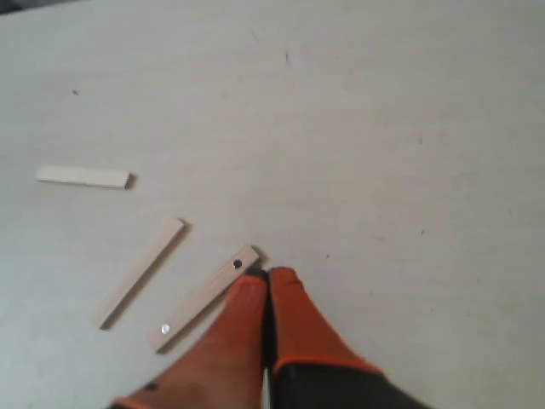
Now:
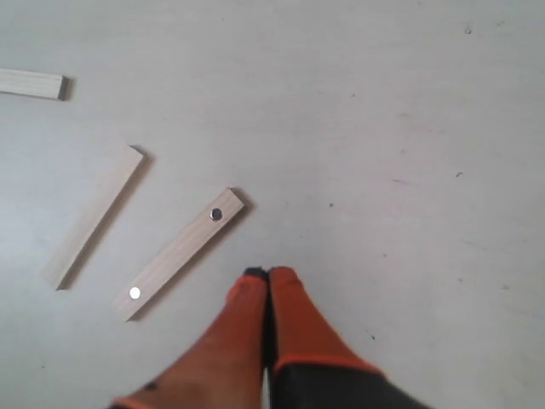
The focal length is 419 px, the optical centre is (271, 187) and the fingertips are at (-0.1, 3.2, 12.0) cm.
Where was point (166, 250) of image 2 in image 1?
[195, 293]
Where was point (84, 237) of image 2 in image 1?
[129, 285]
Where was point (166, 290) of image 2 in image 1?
[191, 327]
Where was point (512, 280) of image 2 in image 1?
[473, 308]
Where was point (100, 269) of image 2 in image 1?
[138, 311]
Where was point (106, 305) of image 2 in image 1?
[140, 341]
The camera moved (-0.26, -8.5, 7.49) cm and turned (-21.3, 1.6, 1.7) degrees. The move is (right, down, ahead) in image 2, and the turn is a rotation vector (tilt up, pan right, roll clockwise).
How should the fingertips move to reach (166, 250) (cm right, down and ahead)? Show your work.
In image 1: (195, 293)
Lens distortion: small
Without the rotation = (195, 293) rotated by (21.3, -1.6, -1.7) degrees = (186, 137)
Shift in y = 137 - 250 = -113 px
Pixels from centre = 137 - 187 = -50 px
Depth = (focal length × move down - pixels from centre × move ahead) / shift = (419 × (-8.5) - (-50) × 7.49) / (-113) = (-3561.5 - (-374.5)) / (-113) = -3187 / (-113) = 28.2 cm
Right of the camera = (x - centre x) × depth / focal length = (166 - 271) × 28.2 / 419 = -7.1 cm
Down from the camera = (y - centre y) × depth / focal length = (250 - 187) × 28.2 / 419 = 4.2 cm
Offset = (right, down, depth) - fingertips = (-7.1, 4.2, 28.2) - (-0.1, 3.2, 12.0) = (-7.0, 1.0, 16.2) cm
Between the fingers? no
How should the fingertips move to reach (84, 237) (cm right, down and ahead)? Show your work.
In image 1: (129, 285)
Lens distortion: small
Without the rotation = (129, 285) rotated by (21.3, -1.6, -1.7) degrees = (119, 132)
Shift in y = 132 - 237 = -105 px
Pixels from centre = 132 - 187 = -55 px
Depth = (focal length × move down - pixels from centre × move ahead) / shift = (419 × (-8.5) - (-55) × 7.49) / (-105) = (-3561.5 - (-411.95)) / (-105) = -3149.55 / (-105) = 30.0 cm
Right of the camera = (x - centre x) × depth / focal length = (84 - 271) × 30.0 / 419 = -13.4 cm
Down from the camera = (y - centre y) × depth / focal length = (237 - 187) × 30.0 / 419 = 3.6 cm
Offset = (right, down, depth) - fingertips = (-13.4, 3.6, 30.0) - (-0.1, 3.2, 12.0) = (-13.3, 0.4, 18.0) cm
Between the fingers? no
